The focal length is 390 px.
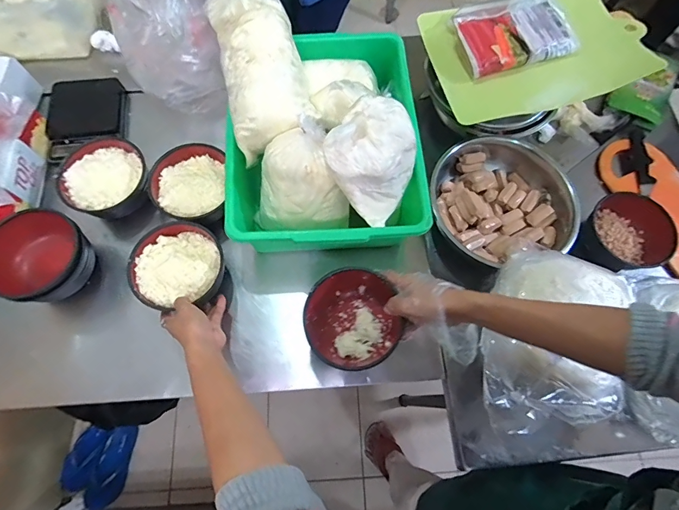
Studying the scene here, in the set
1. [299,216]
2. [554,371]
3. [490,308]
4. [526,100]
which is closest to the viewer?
[490,308]

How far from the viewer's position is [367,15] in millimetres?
1919

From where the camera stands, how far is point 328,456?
1269 mm

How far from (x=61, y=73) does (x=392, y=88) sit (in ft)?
2.227

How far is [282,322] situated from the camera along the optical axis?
635 mm

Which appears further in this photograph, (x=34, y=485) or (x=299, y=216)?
(x=34, y=485)

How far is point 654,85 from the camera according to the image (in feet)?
2.741

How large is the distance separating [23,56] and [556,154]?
3.695ft

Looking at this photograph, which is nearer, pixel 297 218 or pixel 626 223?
pixel 297 218

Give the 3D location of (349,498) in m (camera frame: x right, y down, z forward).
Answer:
(0.032, 0.763, 1.221)

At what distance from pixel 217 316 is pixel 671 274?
0.816 m

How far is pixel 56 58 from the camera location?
79.3 centimetres

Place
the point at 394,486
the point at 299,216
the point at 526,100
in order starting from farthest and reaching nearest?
the point at 394,486
the point at 526,100
the point at 299,216

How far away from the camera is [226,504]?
1.076 feet

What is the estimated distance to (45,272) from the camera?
2.021 ft

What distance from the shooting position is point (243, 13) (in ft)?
1.862

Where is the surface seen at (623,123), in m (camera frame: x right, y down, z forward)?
(0.572, -0.264, 0.783)

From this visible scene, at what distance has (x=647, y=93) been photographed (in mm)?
834

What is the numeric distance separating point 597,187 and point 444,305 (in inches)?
21.37

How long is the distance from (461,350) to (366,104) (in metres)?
0.346

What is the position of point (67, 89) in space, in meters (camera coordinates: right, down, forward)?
(-0.538, -0.327, 0.770)

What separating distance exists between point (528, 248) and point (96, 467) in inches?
55.09
